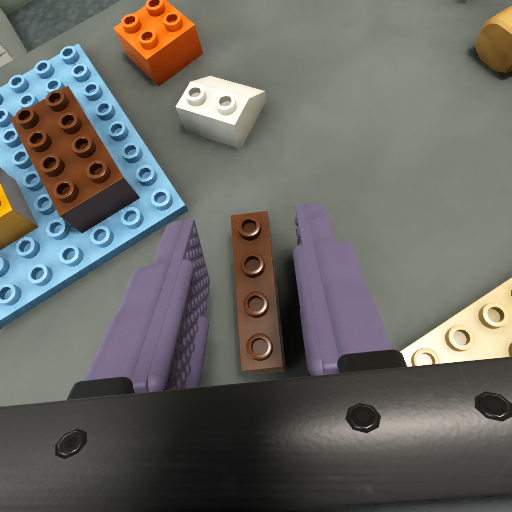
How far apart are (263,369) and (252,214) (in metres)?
0.063

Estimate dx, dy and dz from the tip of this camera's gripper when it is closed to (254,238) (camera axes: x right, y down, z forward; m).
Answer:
(0.002, -0.003, 0.015)

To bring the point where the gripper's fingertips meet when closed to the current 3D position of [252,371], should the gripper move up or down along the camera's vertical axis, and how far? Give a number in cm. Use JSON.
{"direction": "down", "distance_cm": 4.7}

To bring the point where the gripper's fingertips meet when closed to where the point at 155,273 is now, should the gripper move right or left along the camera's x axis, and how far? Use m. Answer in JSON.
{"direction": "left", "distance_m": 0.026}

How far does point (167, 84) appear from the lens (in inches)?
8.98

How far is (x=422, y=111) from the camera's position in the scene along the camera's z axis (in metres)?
0.203

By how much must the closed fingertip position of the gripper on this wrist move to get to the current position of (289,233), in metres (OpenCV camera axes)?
(0.017, -0.006, 0.036)

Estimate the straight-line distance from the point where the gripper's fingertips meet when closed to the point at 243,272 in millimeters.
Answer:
14

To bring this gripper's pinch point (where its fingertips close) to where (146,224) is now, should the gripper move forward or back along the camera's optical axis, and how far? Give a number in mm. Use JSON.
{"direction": "forward", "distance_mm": 39}

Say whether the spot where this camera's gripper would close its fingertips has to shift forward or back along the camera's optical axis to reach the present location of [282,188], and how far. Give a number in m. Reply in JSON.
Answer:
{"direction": "forward", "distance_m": 0.044}

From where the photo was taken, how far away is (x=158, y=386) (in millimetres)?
86

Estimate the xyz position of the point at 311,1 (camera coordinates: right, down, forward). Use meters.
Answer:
(0.032, -0.145, 0.237)

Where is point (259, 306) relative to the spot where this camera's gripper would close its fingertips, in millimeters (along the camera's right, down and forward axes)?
(3, 23, 6)

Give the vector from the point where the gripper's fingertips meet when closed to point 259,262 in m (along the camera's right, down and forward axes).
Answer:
(0.003, 0.006, 0.011)

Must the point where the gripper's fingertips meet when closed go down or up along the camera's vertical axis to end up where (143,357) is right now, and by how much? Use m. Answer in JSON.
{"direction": "down", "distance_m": 0.026}

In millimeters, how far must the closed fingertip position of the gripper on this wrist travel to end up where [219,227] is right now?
45

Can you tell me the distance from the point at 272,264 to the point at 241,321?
26 mm

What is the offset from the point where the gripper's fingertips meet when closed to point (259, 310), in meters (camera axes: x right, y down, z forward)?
(0.003, 0.024, 0.001)

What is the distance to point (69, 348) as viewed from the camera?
183mm

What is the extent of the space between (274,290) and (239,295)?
14 mm
